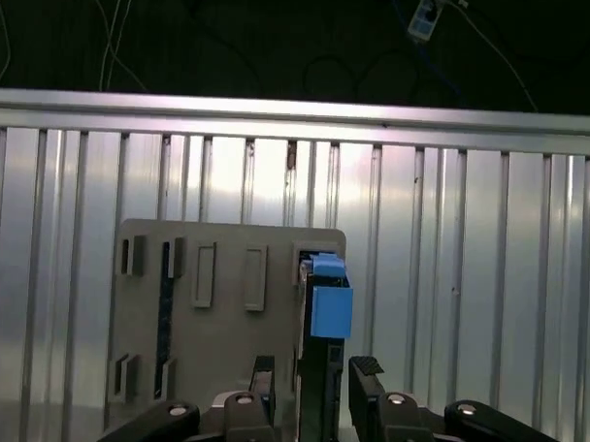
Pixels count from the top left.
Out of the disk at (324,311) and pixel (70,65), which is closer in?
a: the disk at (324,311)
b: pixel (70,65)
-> a
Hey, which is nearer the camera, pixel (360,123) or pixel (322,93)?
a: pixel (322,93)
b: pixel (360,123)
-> b
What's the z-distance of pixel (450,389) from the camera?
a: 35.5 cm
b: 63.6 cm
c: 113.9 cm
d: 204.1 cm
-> a
